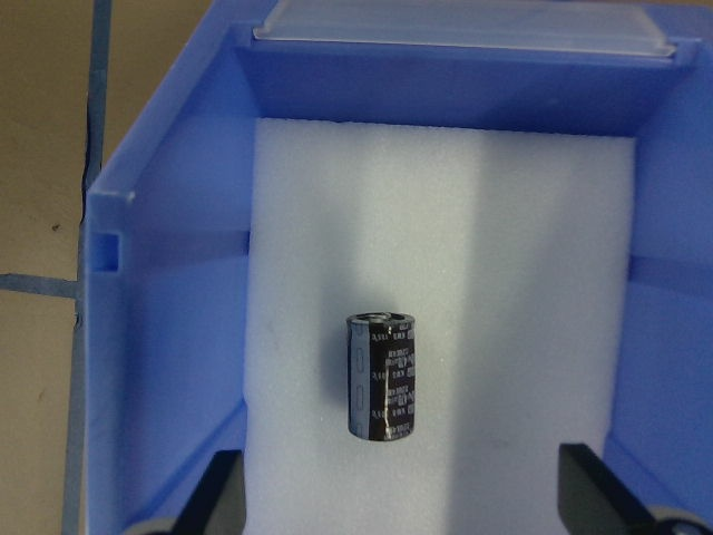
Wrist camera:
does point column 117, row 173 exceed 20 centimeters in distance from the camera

no

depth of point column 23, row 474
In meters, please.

0.293 meters

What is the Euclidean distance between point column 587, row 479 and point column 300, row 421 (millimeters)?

167 millimeters

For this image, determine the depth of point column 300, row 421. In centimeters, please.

26.6 centimeters

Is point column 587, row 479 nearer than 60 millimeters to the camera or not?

no

